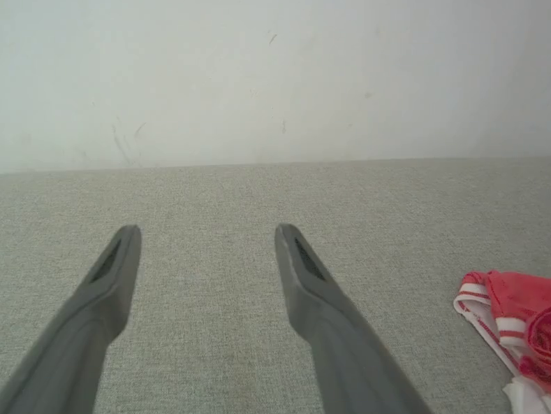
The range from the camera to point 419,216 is 32.8 cm.
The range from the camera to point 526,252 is 29.4 cm.
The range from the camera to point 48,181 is 36.5 cm.
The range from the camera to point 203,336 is 21.1 cm.
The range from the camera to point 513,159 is 42.6 cm.
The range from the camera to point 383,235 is 30.4 cm.
